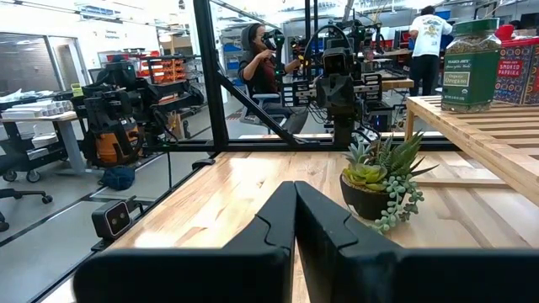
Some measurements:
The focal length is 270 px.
* **lateral correction for the green-capped jar near column 472, row 51:** 225 millimetres right.
* **Gripper-view vertical move to the green-capped jar near column 472, row 51:** Up.
* **forward end effector travel left to the green-capped jar near column 472, row 51:** 237 millimetres.
